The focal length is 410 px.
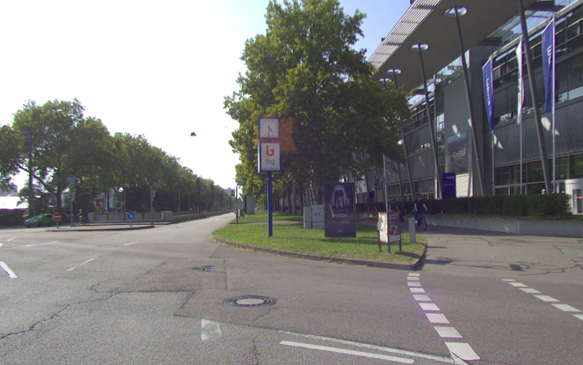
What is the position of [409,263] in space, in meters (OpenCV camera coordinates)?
(3.10, 2.05, 10.69)

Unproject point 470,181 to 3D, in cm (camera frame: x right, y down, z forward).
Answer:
(1972, -9, 4518)

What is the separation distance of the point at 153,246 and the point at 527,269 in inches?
515

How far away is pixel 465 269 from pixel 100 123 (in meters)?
61.2

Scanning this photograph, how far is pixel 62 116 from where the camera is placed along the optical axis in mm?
59527

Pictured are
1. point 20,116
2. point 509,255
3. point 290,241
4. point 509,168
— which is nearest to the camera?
point 509,255

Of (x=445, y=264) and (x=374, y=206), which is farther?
(x=374, y=206)

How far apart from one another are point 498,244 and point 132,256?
12.5m

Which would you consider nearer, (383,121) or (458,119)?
(383,121)

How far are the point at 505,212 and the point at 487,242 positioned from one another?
7129mm

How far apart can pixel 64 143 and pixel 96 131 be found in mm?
4520

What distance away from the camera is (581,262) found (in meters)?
10.5

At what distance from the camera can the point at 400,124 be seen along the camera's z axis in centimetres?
3414

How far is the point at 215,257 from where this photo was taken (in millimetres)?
12949

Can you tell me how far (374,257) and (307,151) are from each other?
17.3 meters

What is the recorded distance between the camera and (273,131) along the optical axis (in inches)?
740

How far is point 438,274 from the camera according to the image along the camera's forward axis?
31.8 ft

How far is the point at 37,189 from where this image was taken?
56.4 meters

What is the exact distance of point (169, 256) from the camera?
13029mm

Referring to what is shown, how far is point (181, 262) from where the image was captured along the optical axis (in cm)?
1181

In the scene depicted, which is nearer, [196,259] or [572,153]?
[196,259]

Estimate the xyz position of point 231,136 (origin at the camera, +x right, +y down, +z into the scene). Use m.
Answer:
(-4.36, -3.25, 30.77)

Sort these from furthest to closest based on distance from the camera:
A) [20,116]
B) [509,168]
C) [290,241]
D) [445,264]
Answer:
[20,116], [509,168], [290,241], [445,264]
